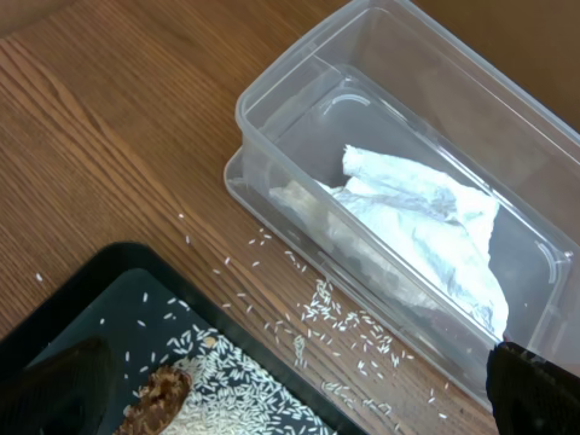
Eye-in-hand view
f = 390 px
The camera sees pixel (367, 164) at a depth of 35 cm.
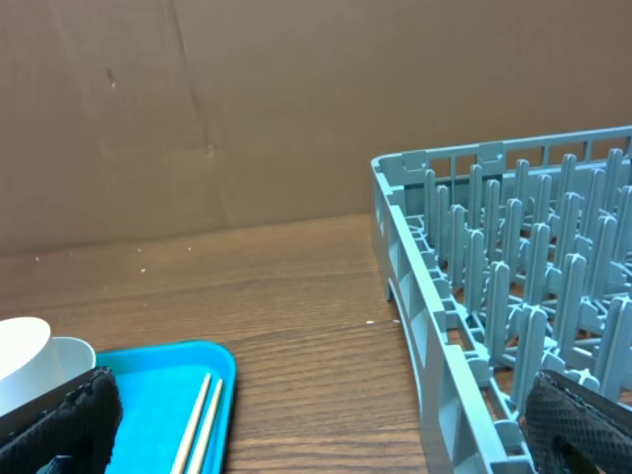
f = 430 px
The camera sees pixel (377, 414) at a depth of 31 cm.
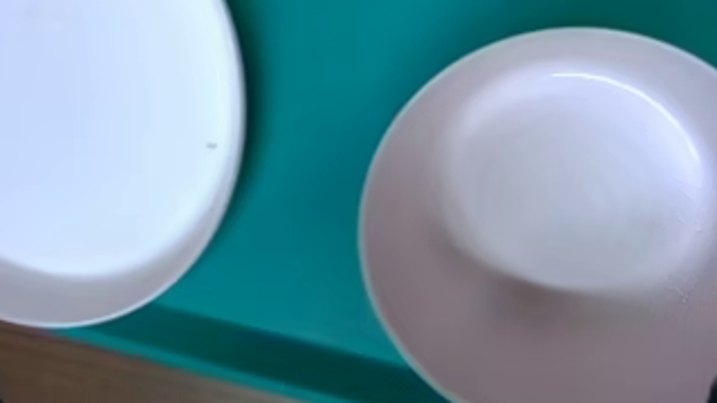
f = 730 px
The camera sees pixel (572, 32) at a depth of 22 cm.
